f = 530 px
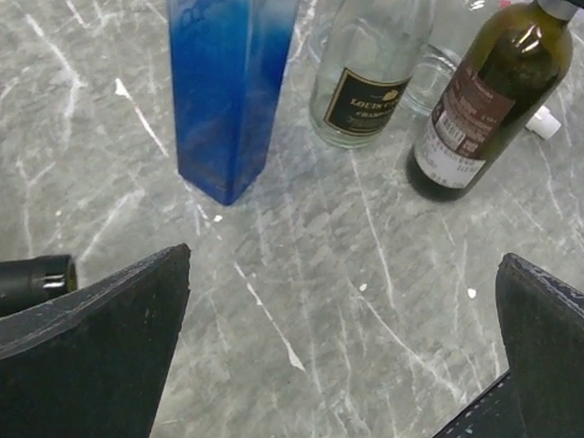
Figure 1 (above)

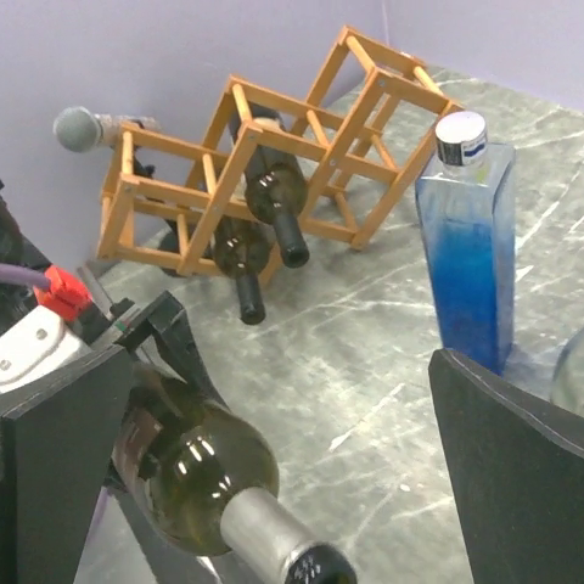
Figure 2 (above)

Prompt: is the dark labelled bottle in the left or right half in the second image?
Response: left

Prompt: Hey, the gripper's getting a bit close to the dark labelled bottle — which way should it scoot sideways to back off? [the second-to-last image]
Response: left

